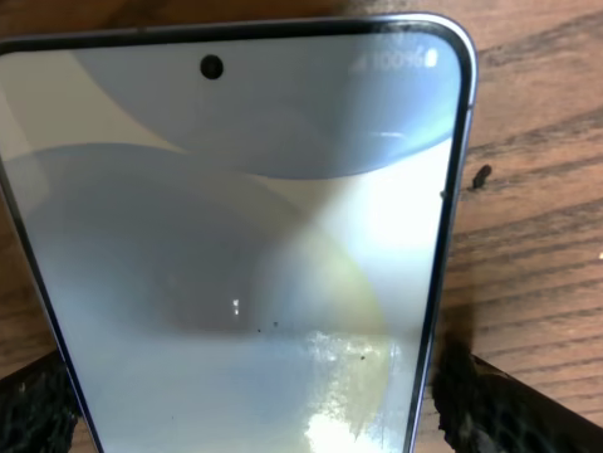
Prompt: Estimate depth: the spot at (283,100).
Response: 2.6in

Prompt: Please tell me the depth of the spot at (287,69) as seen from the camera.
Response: 2.5in

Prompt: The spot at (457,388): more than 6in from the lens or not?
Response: no

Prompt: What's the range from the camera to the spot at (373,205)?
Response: 2.9in

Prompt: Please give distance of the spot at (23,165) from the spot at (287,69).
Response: 1.9in

